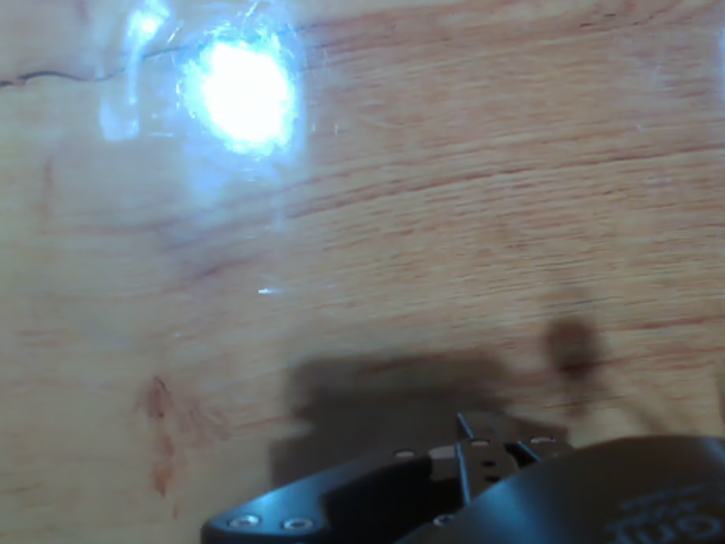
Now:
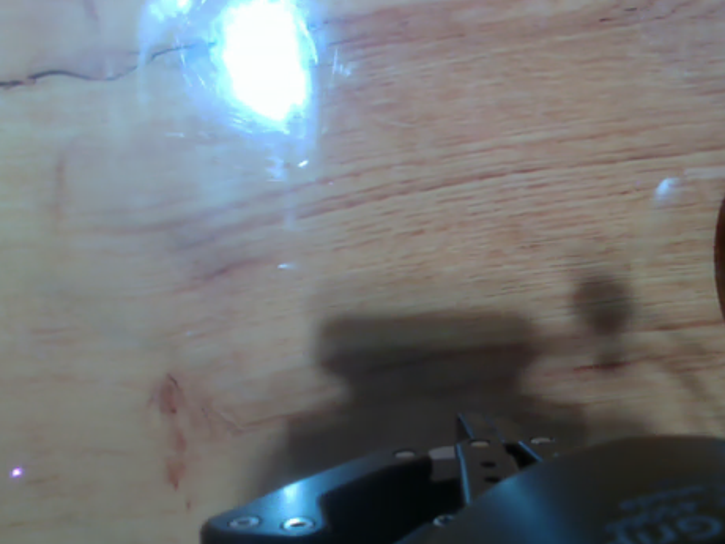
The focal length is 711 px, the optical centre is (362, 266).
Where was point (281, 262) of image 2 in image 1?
[271, 262]
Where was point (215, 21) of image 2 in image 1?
[206, 22]
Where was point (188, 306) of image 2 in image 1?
[177, 307]
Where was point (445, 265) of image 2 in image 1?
[433, 265]
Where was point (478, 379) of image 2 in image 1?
[468, 379]
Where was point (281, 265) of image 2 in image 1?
[270, 265]
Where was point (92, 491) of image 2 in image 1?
[77, 498]
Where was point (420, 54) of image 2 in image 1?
[406, 57]
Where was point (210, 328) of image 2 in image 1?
[199, 329]
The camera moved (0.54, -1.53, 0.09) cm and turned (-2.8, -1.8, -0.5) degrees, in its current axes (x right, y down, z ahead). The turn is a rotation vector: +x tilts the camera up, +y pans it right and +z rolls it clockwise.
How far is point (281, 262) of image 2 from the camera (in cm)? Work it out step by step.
In image 1: (271, 262)
Lens distortion: small
Corrected for the turn = (271, 262) rotated by (2.8, 1.8, 0.5) degrees = (294, 227)
Parallax in y = 227 - 262 = -35 px
Pixels from centre = 227 - 266 = -39 px
Depth = (focal length × move down - pixels from centre × move ahead) / parallax = (711 × (-1.53) - (-39) × 0.09) / (-35) = (-1087.83 - (-3.51)) / (-35) = -1084.32 / (-35) = 31.0 cm
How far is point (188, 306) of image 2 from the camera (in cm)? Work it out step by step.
In image 1: (177, 307)
Lens distortion: small
Corrected for the turn = (177, 307) rotated by (2.8, 1.8, 0.5) degrees = (201, 271)
Parallax in y = 271 - 306 = -35 px
Pixels from centre = 271 - 266 = 5 px
Depth = (focal length × move down - pixels from centre × move ahead) / parallax = (711 × (-1.53) - 5 × 0.09) / (-35) = (-1087.83 - 0.45) / (-35) = -1088.28 / (-35) = 31.1 cm
